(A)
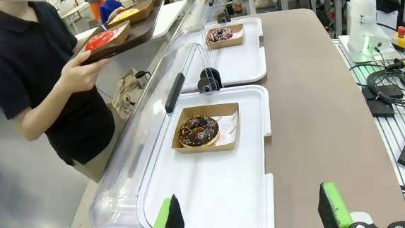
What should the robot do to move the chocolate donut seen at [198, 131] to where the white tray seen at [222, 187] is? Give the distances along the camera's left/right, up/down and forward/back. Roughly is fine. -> 5 centimetres to the right, 11 centimetres down and 9 centimetres back
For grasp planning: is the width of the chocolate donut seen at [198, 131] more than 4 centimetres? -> yes
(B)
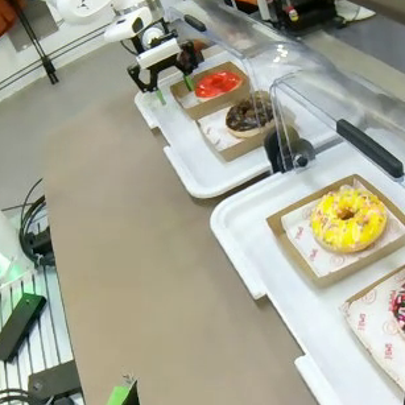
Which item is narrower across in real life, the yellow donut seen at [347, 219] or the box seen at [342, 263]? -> the yellow donut
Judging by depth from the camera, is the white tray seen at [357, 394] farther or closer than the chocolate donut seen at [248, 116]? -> closer
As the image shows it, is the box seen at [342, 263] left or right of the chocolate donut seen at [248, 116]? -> right
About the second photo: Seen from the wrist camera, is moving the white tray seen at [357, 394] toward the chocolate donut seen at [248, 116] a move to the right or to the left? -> left
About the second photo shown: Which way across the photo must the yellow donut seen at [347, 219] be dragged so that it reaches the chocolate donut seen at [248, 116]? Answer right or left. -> left
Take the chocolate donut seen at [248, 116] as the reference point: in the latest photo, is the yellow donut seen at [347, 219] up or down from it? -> down
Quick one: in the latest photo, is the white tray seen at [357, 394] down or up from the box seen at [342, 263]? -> down
